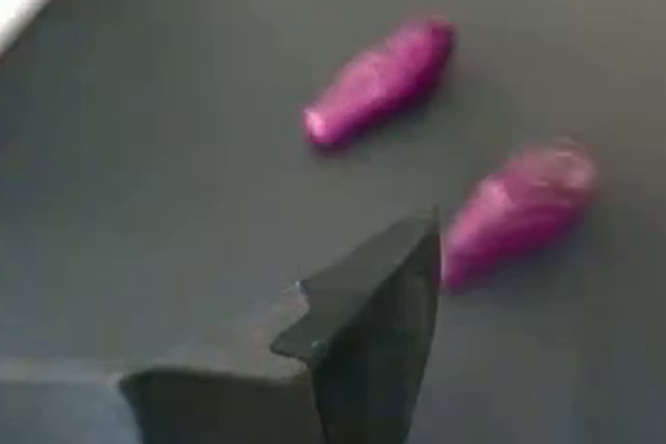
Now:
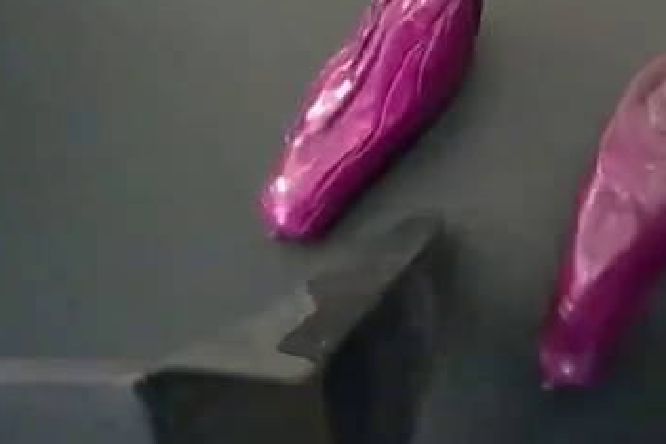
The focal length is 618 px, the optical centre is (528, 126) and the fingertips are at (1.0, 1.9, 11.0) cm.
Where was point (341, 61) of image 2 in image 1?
[369, 54]
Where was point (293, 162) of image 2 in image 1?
[331, 104]
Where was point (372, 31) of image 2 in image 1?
[391, 43]
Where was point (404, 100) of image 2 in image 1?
[401, 85]
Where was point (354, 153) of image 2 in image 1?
[366, 106]
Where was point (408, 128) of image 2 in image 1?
[394, 101]
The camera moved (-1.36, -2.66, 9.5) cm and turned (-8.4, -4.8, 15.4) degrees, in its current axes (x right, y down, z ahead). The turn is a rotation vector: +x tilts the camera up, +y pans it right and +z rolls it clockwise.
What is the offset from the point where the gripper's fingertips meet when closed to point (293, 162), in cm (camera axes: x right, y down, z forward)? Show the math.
In image 1: (331, 104)
Lens distortion: small
Without the rotation = (331, 104) rotated by (8.4, 4.8, -15.4) degrees = (374, 61)
Disparity in y = 61 − 162 = -101 px
Pixels from centre = 61 − 126 = -65 px
Depth = (focal length × move down − pixels from centre × move ahead) ÷ disparity = (618 × (-2.66) − (-65) × 9.5) ÷ (-101) = (-1643.88 − (-617.5)) ÷ (-101) = -1026.38 ÷ (-101) = 10.2 cm
Right of the camera = (x − centre x) × depth ÷ focal length = (293 − 528) × 10.2 ÷ 618 = -3.9 cm
Down from the camera = (y − centre y) × depth ÷ focal length = (162 − 126) × 10.2 ÷ 618 = 0.6 cm
Offset = (right, down, depth) − fingertips = (-3.9, 0.6, 10.2) − (1.0, 1.9, 11.0) = (-4.9, -1.3, -0.8) cm
If I closed now, would that point be between the fingertips? maybe
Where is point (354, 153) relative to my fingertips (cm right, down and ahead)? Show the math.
In image 1: (366, 106)
Lens distortion: small
Without the rotation = (366, 106) rotated by (8.4, 4.8, -15.4) degrees = (407, 53)
Disparity in y = 53 − 153 = -100 px
Pixels from centre = 53 − 126 = -73 px
Depth = (focal length × move down − pixels from centre × move ahead) ÷ disparity = (618 × (-2.66) − (-73) × 9.5) ÷ (-100) = (-1643.88 − (-693.5)) ÷ (-100) = -950.38 ÷ (-100) = 9.5 cm
Right of the camera = (x − centre x) × depth ÷ focal length = (354 − 528) × 9.5 ÷ 618 = -2.7 cm
Down from the camera = (y − centre y) × depth ÷ focal length = (153 − 126) × 9.5 ÷ 618 = 0.4 cm
Offset = (right, down, depth) − fingertips = (-2.7, 0.4, 9.5) − (1.0, 1.9, 11.0) = (-3.7, -1.5, -1.5) cm
If I closed now, would that point be between the fingertips? no
